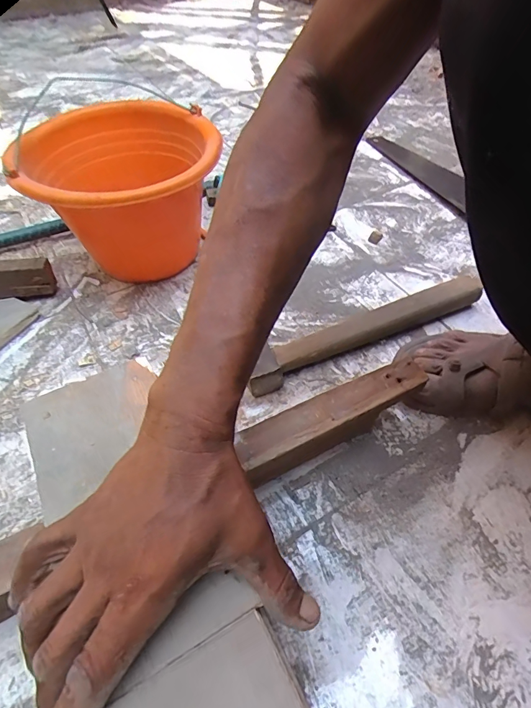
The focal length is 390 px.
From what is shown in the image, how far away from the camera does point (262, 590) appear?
0.215 meters

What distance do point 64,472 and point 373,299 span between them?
0.422m

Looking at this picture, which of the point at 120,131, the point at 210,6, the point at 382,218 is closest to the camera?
the point at 120,131

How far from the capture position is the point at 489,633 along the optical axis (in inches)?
11.91

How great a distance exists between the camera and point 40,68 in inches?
40.34

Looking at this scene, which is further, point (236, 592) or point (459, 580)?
point (459, 580)

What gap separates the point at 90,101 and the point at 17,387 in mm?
897

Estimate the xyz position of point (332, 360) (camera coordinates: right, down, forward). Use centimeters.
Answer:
(8.1, 0.8, 47.2)

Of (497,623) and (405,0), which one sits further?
(497,623)

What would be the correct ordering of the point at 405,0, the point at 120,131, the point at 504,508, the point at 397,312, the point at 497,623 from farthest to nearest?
the point at 120,131, the point at 397,312, the point at 504,508, the point at 497,623, the point at 405,0

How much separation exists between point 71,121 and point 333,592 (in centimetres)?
63.8

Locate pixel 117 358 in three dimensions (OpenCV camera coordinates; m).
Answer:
(-0.181, 0.005, 0.481)

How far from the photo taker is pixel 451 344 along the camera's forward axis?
45.0 centimetres

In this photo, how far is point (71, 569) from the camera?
0.212m

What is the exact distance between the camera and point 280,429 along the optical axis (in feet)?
1.146

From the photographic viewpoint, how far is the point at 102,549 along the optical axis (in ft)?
0.675

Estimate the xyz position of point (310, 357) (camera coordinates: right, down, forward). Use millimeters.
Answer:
(52, 4, 455)

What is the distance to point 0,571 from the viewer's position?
0.282 m

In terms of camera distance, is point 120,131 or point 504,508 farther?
point 120,131

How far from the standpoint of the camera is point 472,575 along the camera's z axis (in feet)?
1.077

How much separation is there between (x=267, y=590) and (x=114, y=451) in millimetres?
139

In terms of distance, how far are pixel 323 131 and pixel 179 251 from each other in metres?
0.340

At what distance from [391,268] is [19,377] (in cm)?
51.1
